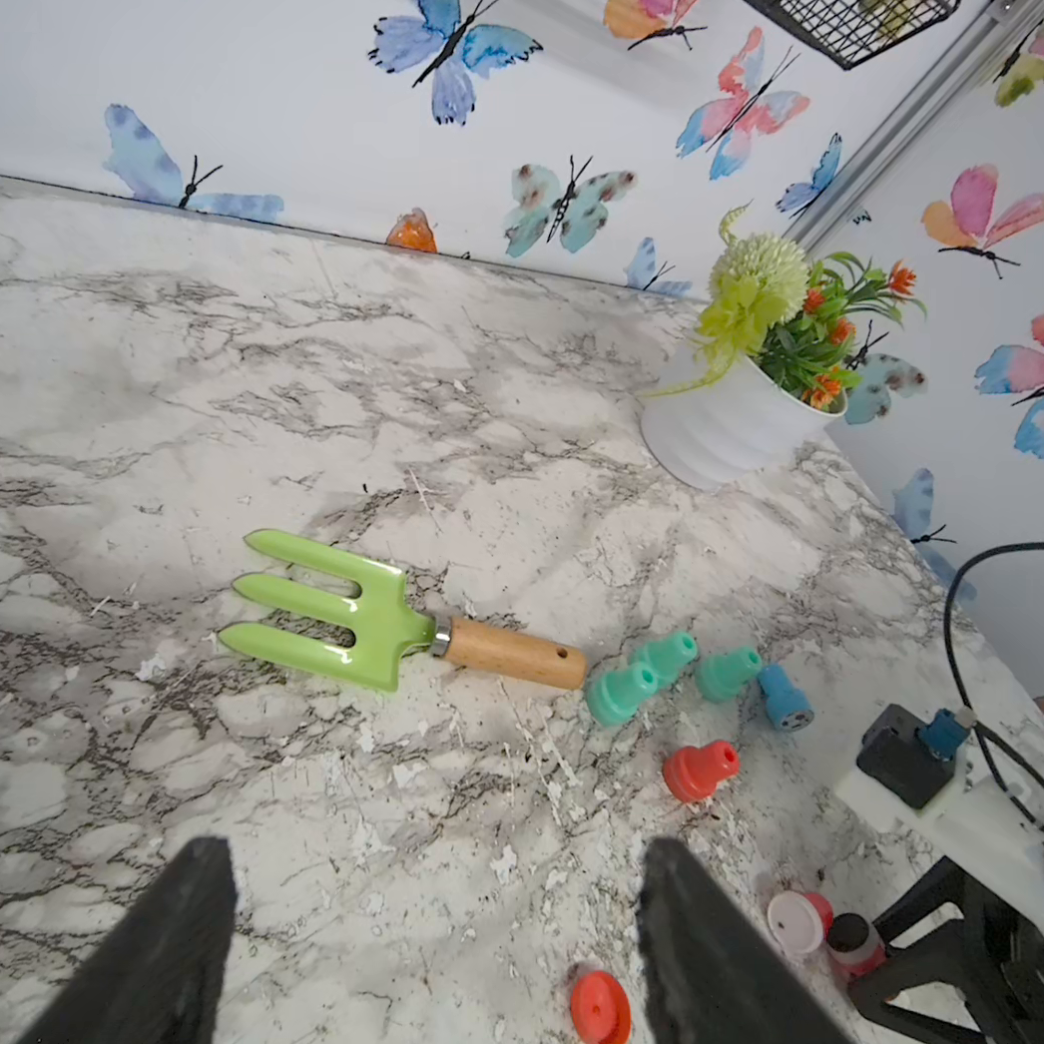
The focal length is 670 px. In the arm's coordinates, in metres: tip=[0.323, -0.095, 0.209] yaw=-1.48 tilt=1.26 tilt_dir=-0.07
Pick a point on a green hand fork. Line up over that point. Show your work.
Green hand fork: pixel (389, 627)
Going straight down, the gripper lands at: (173, 1036)
Error right in the picture ≈ 0.067 m
Error up in the picture ≈ 0.160 m
Picture right, in the arm's axes = (cos(yaw), sin(yaw)) = (cos(-1.48), sin(-1.48)) = (0.091, -0.996)
Picture up, in the arm's axes = (-sin(yaw), cos(yaw)) = (0.996, 0.091)
Move = error right × picture right + error up × picture up = 0.067 × (0.091, -0.996) + 0.160 × (0.996, 0.091) = (0.165, -0.052) m
Goal = tip + move = (0.323, -0.095) + (0.165, -0.052) = (0.488, -0.147) m
Length of the move = √(0.165² + (-0.052)²) = 0.173 m
Already lined up (within 0.02 m)? 0.173 ≥ 0.02, so no
